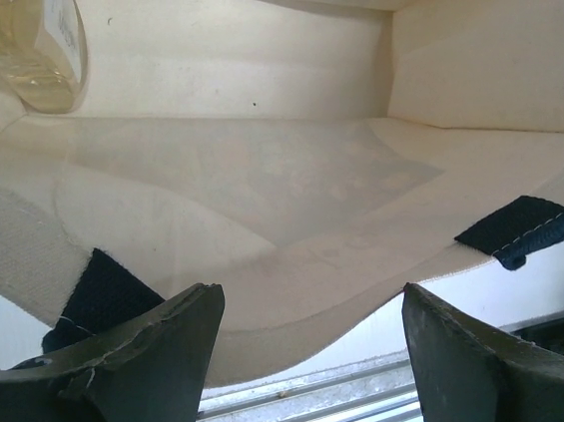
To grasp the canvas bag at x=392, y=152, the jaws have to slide right.
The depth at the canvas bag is 0.30 metres.
